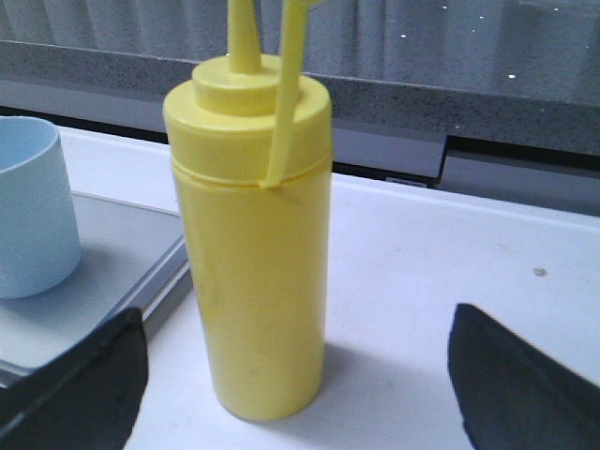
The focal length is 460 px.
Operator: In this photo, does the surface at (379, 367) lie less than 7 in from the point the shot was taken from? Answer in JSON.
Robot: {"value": false}
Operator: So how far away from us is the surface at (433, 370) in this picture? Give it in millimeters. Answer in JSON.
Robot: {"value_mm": 263}
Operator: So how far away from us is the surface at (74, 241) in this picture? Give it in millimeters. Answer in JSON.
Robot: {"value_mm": 271}
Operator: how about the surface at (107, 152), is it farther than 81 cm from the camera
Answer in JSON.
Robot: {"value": false}
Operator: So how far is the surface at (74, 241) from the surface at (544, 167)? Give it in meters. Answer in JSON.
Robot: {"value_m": 0.369}
